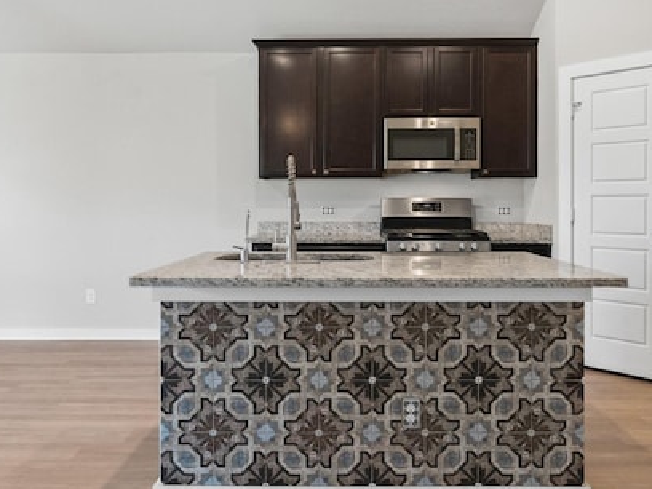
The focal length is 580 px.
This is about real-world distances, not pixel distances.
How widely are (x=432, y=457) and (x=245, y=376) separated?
0.77 meters

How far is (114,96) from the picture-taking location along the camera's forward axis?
5.02 metres

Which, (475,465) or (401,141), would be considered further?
(401,141)

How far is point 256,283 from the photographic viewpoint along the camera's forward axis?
6.79 feet

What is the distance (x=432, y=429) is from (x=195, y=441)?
896 millimetres

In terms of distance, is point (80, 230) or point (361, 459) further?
point (80, 230)

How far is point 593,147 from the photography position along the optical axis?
395 centimetres

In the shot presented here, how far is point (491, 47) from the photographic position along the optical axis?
4550 mm

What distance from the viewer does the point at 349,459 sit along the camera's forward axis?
225cm

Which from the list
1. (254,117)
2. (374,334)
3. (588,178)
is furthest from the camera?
(254,117)

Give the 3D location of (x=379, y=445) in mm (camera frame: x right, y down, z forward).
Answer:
(203, 754, 2238)

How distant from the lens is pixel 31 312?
5143mm

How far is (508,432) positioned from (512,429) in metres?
0.02

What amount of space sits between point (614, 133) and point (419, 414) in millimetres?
2650

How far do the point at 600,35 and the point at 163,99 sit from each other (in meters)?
3.49

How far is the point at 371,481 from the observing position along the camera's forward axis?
2.25 m

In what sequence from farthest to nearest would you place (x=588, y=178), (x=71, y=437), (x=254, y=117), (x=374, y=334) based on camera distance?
(x=254, y=117)
(x=588, y=178)
(x=71, y=437)
(x=374, y=334)

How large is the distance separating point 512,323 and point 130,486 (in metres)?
1.67

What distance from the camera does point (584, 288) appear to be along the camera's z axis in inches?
82.9

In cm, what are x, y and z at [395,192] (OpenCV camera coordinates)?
(60, -45, 498)

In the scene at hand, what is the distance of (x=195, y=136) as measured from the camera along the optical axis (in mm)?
5018

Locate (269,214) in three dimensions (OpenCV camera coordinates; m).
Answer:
(-0.49, -0.26, 5.01)

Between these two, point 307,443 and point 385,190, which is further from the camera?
point 385,190
